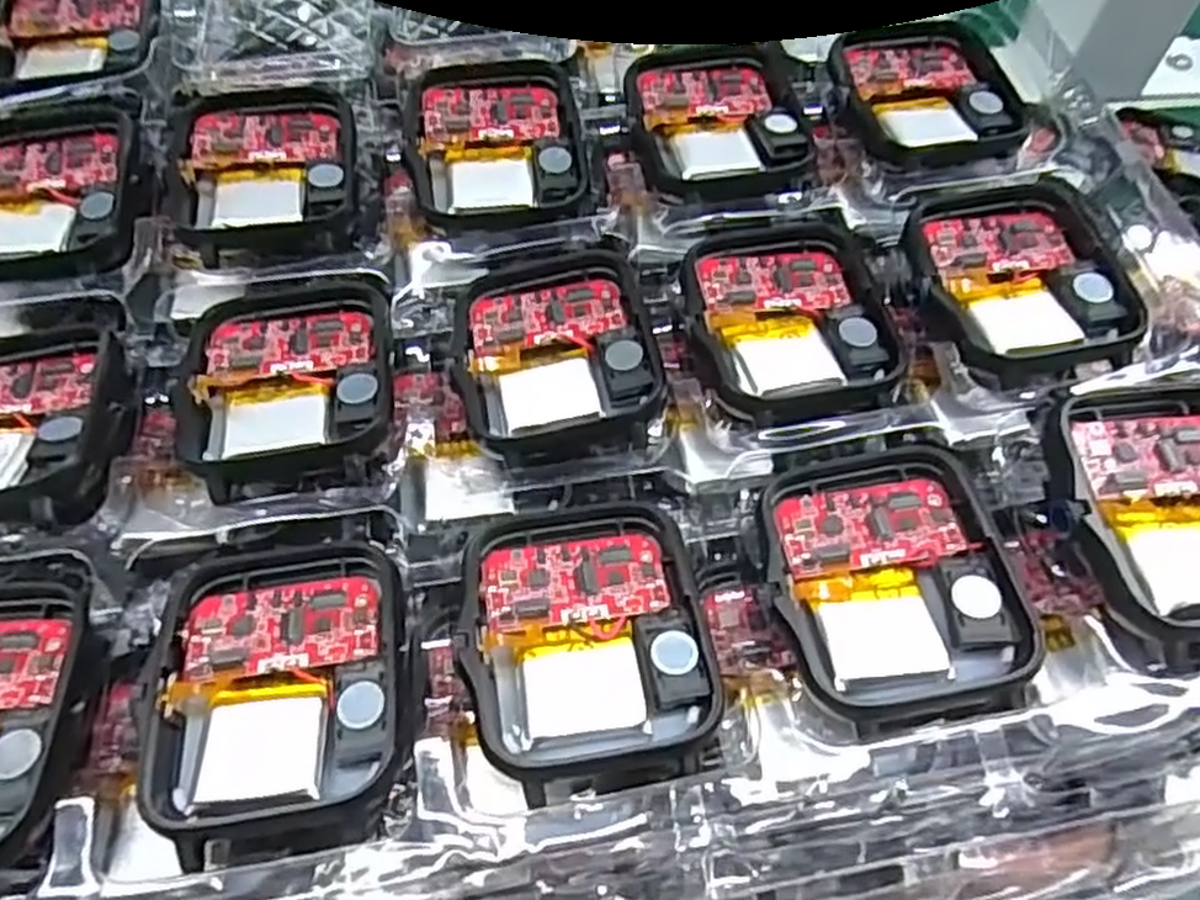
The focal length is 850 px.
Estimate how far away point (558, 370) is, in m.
0.162
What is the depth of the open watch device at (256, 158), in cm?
18.5
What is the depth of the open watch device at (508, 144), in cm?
18.9
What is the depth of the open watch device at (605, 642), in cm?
13.6
